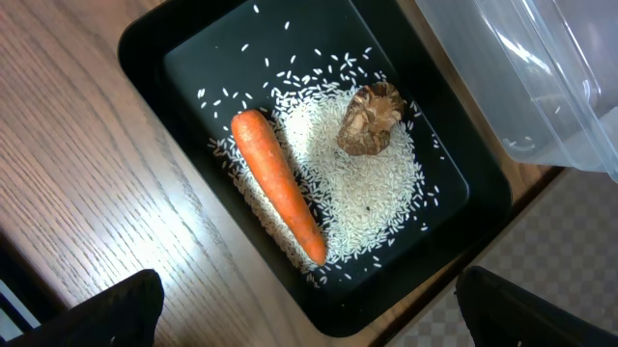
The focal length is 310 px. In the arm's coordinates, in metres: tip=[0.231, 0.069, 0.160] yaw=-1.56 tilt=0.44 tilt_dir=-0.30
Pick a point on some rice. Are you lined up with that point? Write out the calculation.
Rice: pixel (367, 183)
Going straight down, the gripper lands at: (282, 209)
Offset right in the picture ≈ 0.072 m
Offset up in the picture ≈ 0.019 m
Picture right, in the arm's axes = (cos(yaw), sin(yaw)) = (cos(-1.56), sin(-1.56)) = (0.011, -1.000)
Picture up, in the arm's axes = (-sin(yaw), cos(yaw)) = (1.000, 0.011)
Move = offset right × picture right + offset up × picture up = 0.072 × (0.011, -1.000) + 0.019 × (1.000, 0.011) = (0.020, -0.072) m
New position = tip + move = (0.231, 0.069) + (0.020, -0.072) = (0.251, -0.003) m
Distance to move = √(0.020² + (-0.072)²) = 0.075 m
Lined up (within 0.02 m)? 0.075 ≥ 0.02, so no
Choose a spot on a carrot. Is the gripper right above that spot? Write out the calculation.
Carrot: pixel (281, 194)
Going straight down, the gripper lands at: (282, 209)
Offset right in the picture ≈ -0.002 m
Offset up in the picture ≈ 0.012 m
Picture right, in the arm's axes = (cos(yaw), sin(yaw)) = (cos(-1.56), sin(-1.56)) = (0.011, -1.000)
Picture up, in the arm's axes = (-sin(yaw), cos(yaw)) = (1.000, 0.011)
Move = offset right × picture right + offset up × picture up = -0.002 × (0.011, -1.000) + 0.012 × (1.000, 0.011) = (0.012, 0.002) m
New position = tip + move = (0.231, 0.069) + (0.012, 0.002) = (0.243, 0.071) m
Distance to move = √(0.012² + 0.002²) = 0.012 m
Lined up (within 0.02 m)? 0.012 < 0.02, so yes
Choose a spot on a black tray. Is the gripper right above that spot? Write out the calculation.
Black tray: pixel (194, 58)
Going straight down, the gripper lands at: (282, 209)
Offset right in the picture ≈ -0.070 m
Offset up in the picture ≈ 0.118 m
Picture right, in the arm's axes = (cos(yaw), sin(yaw)) = (cos(-1.56), sin(-1.56)) = (0.011, -1.000)
Picture up, in the arm's axes = (-sin(yaw), cos(yaw)) = (1.000, 0.011)
Move = offset right × picture right + offset up × picture up = -0.070 × (0.011, -1.000) + 0.118 × (1.000, 0.011) = (0.117, 0.071) m
New position = tip + move = (0.231, 0.069) + (0.117, 0.071) = (0.348, 0.140) m
Distance to move = √(0.117² + 0.071²) = 0.137 m
Lined up (within 0.02 m)? 0.137 ≥ 0.02, so no
